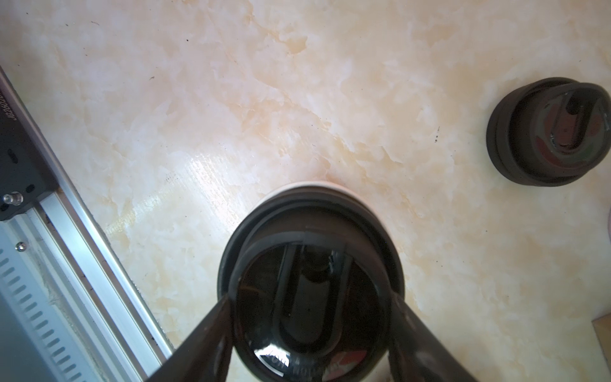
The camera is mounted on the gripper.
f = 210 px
Input: So how far is the point at x=505, y=306 from the point at x=444, y=219 (centimetres)?
Output: Roughly 10.7 centimetres
Input: Give me the range from the camera to the point at x=477, y=61. [centimetres]
Output: Roughly 20.6 centimetres
Input: Compute the depth of the point at x=538, y=315 in camera coordinates. [centimetres]
Output: Roughly 22.1 centimetres
